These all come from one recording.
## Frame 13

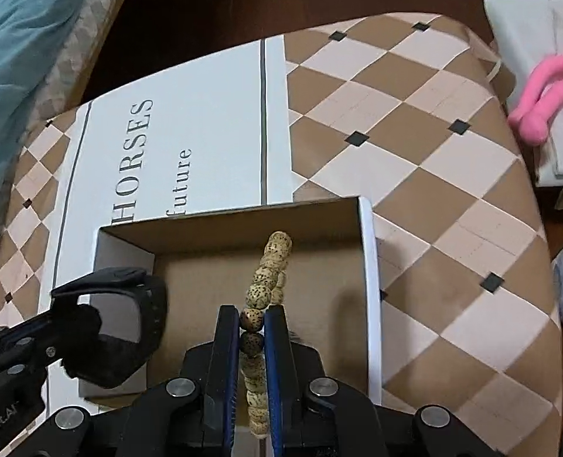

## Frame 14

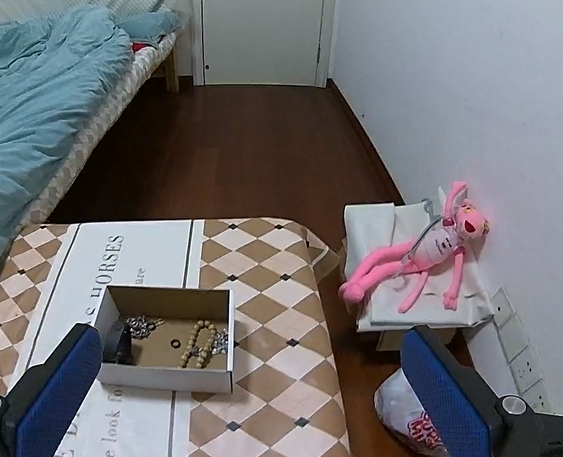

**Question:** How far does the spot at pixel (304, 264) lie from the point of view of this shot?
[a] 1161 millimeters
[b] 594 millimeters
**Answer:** b

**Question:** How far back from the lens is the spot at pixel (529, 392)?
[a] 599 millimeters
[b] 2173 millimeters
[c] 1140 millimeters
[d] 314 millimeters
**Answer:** a

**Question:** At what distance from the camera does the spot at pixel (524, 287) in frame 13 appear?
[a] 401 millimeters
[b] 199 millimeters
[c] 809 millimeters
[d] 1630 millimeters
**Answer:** b

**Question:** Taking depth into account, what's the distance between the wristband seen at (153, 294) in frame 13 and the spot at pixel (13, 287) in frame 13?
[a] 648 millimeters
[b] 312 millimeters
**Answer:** b

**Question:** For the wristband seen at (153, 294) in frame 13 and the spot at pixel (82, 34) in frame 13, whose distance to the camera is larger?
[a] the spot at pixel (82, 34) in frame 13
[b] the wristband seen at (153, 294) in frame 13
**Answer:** a

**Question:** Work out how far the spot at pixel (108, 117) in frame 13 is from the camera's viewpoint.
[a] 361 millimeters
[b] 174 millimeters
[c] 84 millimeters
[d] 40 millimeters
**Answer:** a

